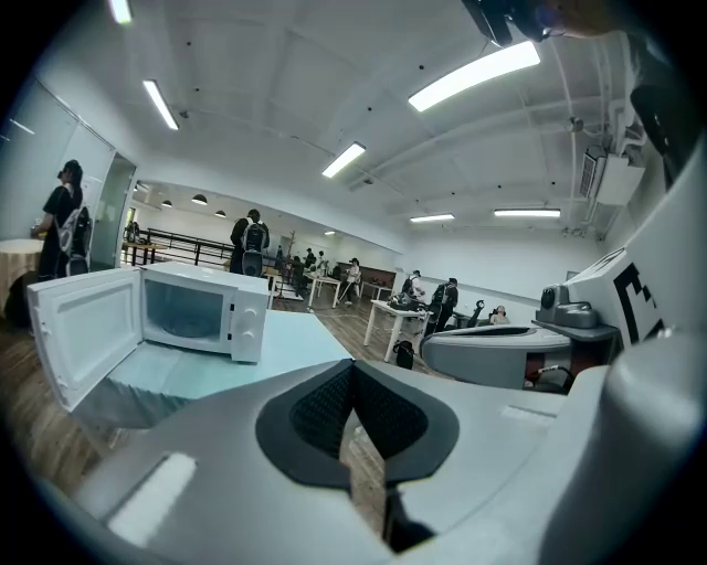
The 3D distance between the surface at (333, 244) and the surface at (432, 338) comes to 533.5 cm.
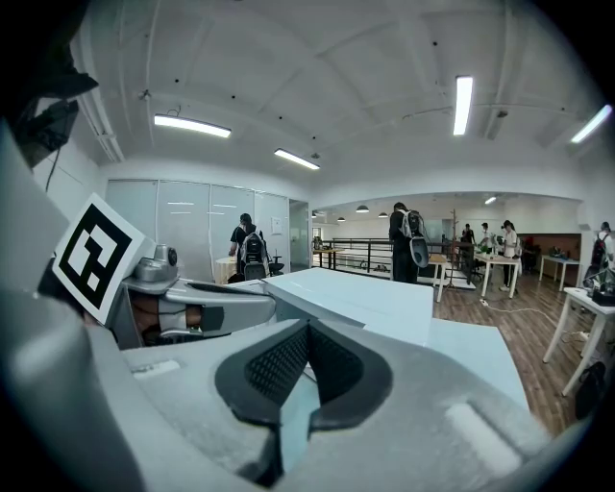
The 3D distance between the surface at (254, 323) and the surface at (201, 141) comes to 379.4 cm.
